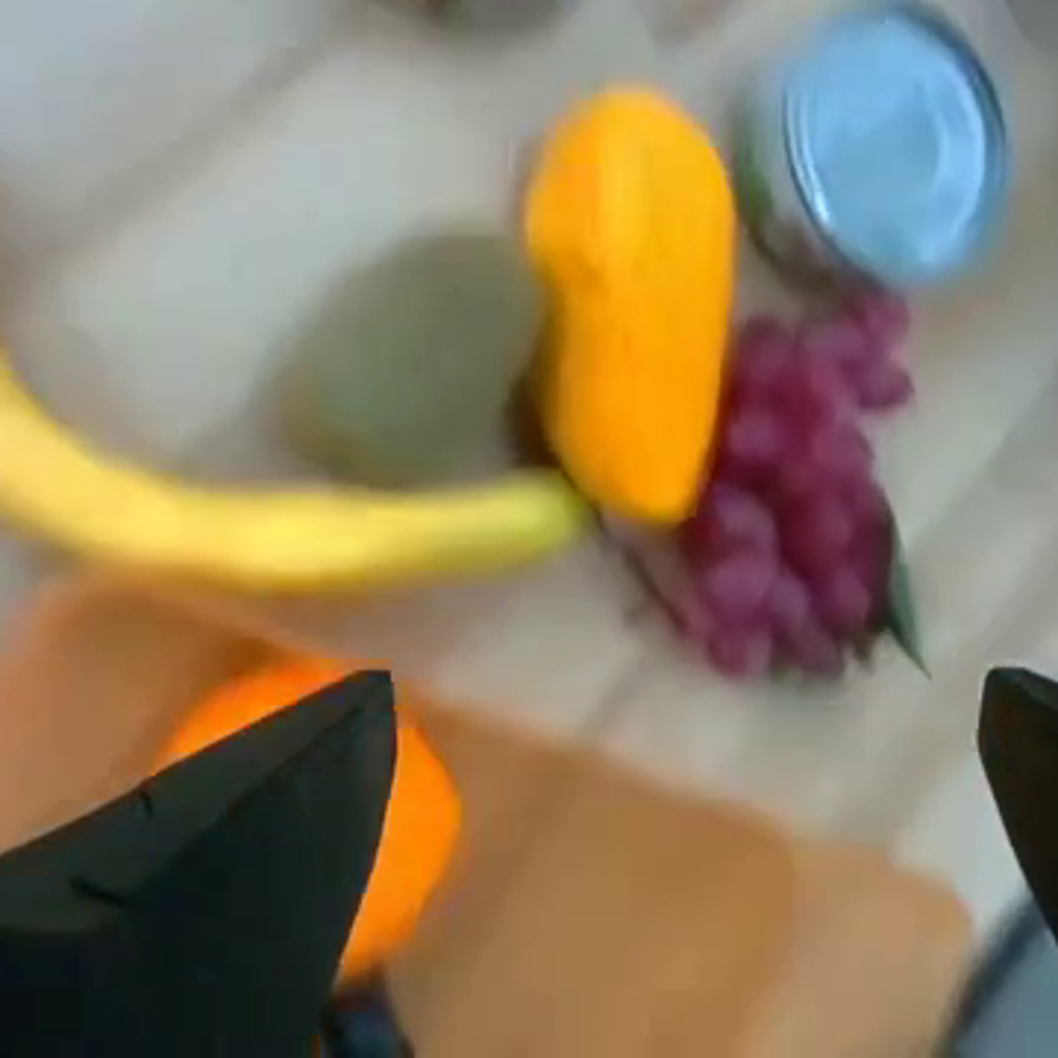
Question: What's the camera depth reading for the orange?
(A) 215 mm
(B) 145 mm
Answer: A

Question: What's the camera depth reading for the kiwi?
(A) 221 mm
(B) 477 mm
Answer: A

Question: What's the camera depth reading for the orange-yellow mango?
(A) 233 mm
(B) 373 mm
Answer: A

Question: What's the camera depth reading for the banana?
(A) 451 mm
(B) 207 mm
(C) 984 mm
(D) 2143 mm
Answer: B

Question: Determine the physical width of the orange-yellow mango.
(A) 22 mm
(B) 49 mm
Answer: B

Question: length the orange-yellow mango please
(A) 108 mm
(B) 52 mm
(C) 470 mm
(D) 226 mm
Answer: A

